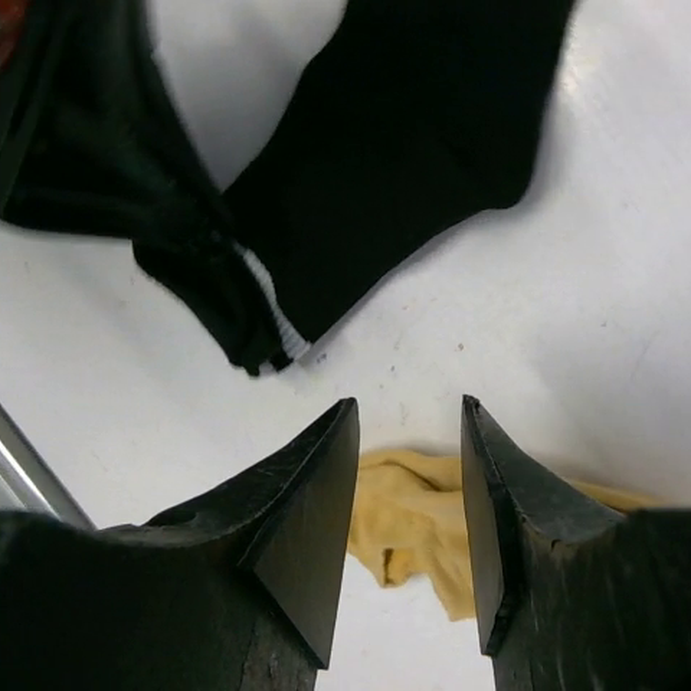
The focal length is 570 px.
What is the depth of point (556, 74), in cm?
19.9
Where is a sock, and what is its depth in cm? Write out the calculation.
Location: (408, 133)
Endpoints: (301, 80), (499, 208)
Span in the image = sqrt((499 - 301)**2 + (208 - 80)**2) = 236 px
Actual span ~ 9.4 cm
Depth = focal length * actual span / span in the image = 570 * 9.4 / 236 = 22.7 cm
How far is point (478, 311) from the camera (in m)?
0.226
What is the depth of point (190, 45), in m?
0.234
